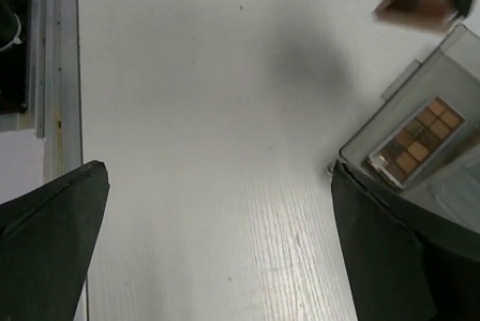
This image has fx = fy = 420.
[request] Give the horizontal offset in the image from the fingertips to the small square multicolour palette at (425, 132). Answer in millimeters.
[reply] Right 220 mm
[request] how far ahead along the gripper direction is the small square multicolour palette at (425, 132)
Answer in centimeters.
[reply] 21.5 cm
